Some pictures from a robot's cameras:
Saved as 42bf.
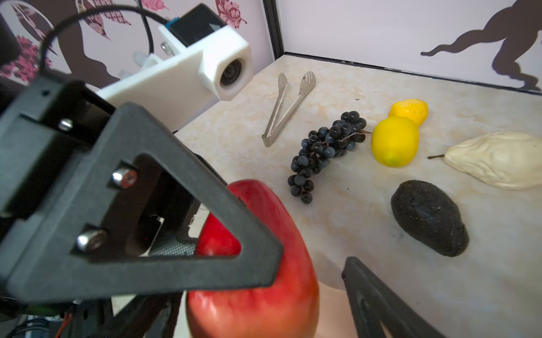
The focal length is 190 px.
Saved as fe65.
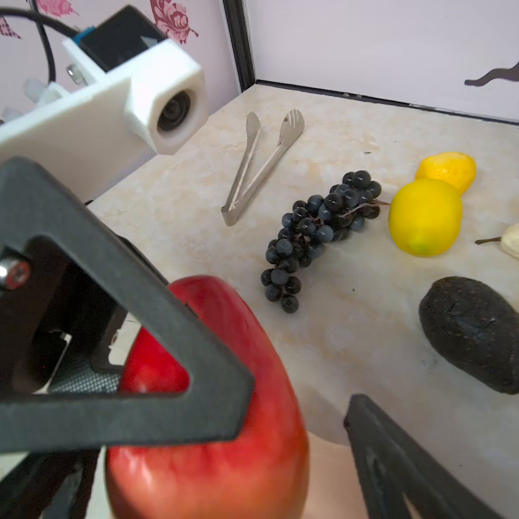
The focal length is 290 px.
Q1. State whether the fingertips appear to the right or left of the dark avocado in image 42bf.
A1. left

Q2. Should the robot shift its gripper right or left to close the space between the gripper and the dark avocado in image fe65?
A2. right

